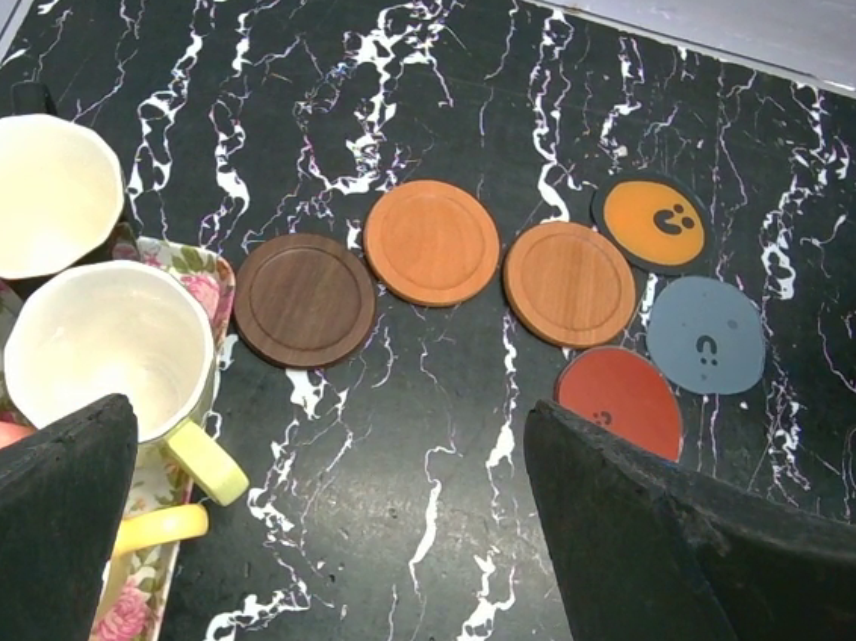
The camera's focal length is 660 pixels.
The grey-blue coaster at (705, 340) lands on which side, left or right, if the image is flipped top-to-bottom?
=> right
If one arm comes in from the left edge of the photo and another from the right, which arm is farther from the floral tray at (126, 632), right or left?
=> right
